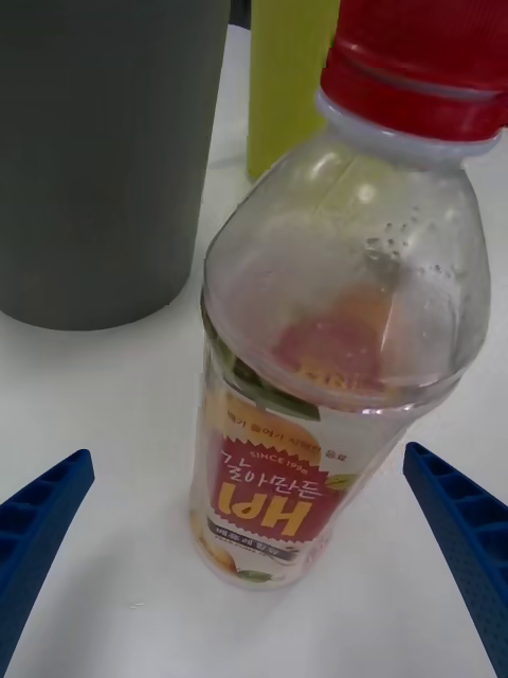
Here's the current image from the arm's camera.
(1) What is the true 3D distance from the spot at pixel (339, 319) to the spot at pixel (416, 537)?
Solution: Approx. 18 cm.
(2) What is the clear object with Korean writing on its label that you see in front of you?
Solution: A plastic drink bottle
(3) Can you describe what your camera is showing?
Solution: A clear plastic bottle with a red cap and a Korean label stands on a white surface between two blue gripper fingers, with a dark grey object and a yellow-green object behind it.
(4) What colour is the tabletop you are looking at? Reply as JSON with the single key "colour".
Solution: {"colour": "white"}
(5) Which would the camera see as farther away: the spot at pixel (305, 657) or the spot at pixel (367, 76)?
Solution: The spot at pixel (305, 657).
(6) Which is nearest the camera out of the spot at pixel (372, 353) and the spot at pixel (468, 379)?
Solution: The spot at pixel (372, 353).
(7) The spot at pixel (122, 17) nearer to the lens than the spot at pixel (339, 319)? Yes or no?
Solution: No.
